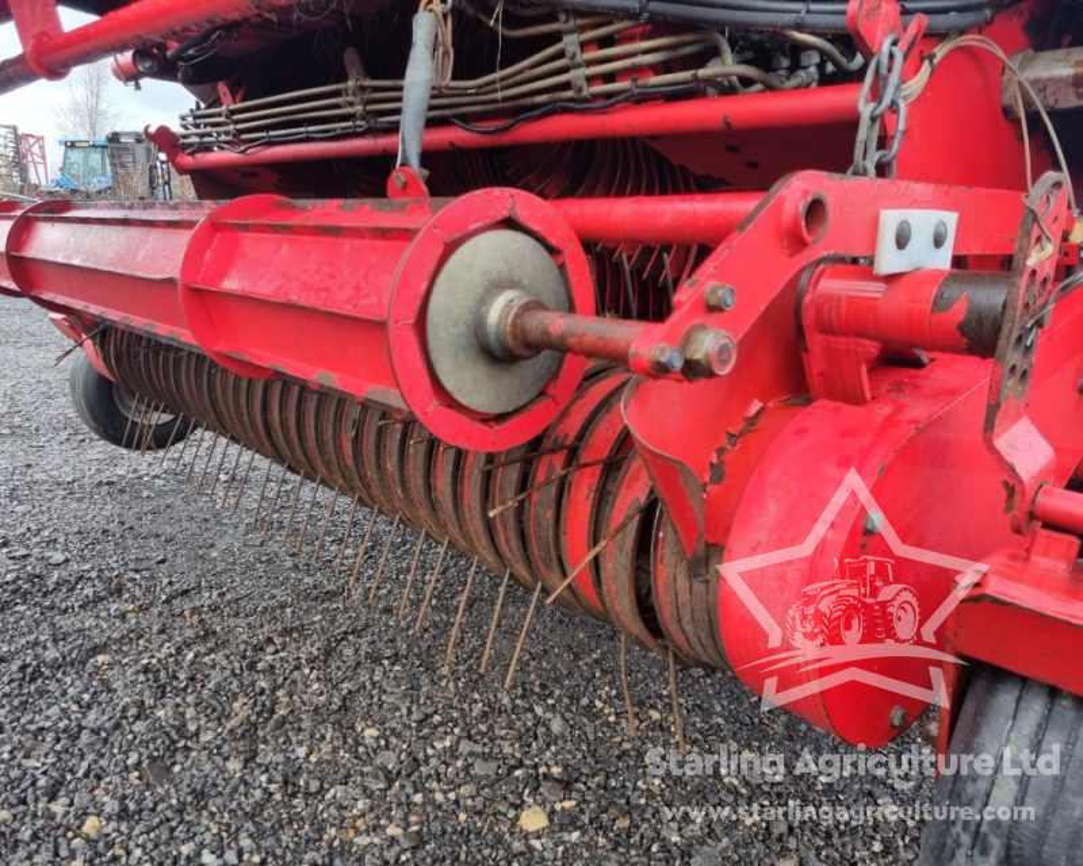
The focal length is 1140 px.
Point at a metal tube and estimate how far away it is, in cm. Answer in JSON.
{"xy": [574, 127], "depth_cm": 229.7}
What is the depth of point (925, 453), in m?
1.677
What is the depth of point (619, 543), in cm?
194.9
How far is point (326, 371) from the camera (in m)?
1.933
